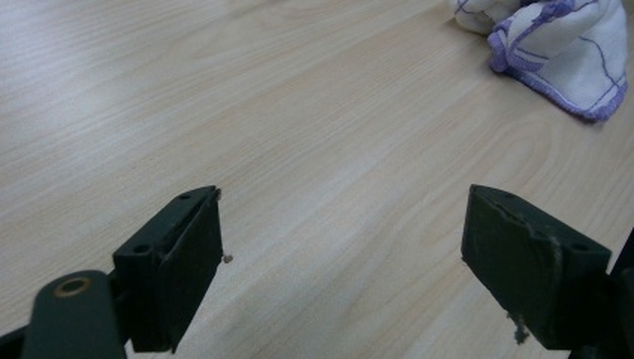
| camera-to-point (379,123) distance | 19 cm |
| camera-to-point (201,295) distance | 8 cm |
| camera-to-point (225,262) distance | 13 cm |
